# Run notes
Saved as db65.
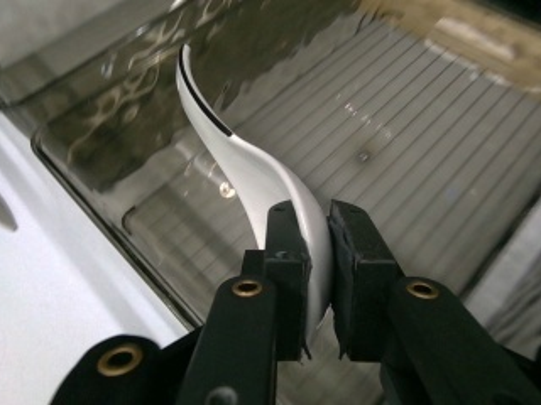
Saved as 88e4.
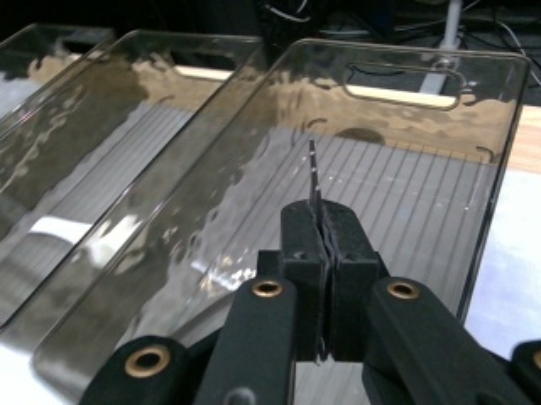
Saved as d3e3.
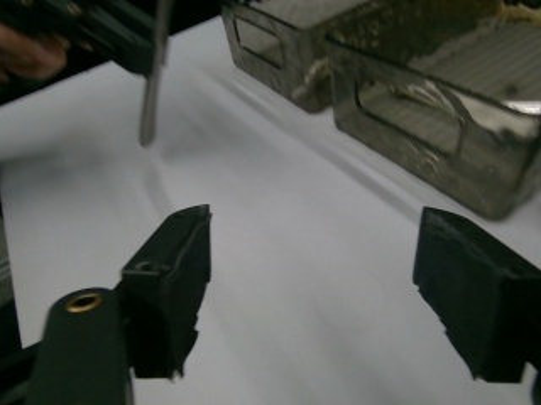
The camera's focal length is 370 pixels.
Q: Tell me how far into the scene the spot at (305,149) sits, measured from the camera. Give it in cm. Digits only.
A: 29.4
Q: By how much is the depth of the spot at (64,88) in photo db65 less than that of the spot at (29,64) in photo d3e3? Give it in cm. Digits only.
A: 7.7
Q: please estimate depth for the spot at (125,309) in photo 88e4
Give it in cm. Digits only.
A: 19.4
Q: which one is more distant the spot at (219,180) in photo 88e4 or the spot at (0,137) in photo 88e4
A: spot at (0,137) in photo 88e4
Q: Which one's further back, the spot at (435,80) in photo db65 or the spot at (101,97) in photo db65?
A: spot at (435,80) in photo db65
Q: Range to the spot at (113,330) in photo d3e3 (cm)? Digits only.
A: 5.8
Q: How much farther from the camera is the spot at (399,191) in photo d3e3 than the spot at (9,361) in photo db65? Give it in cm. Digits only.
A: 6.7
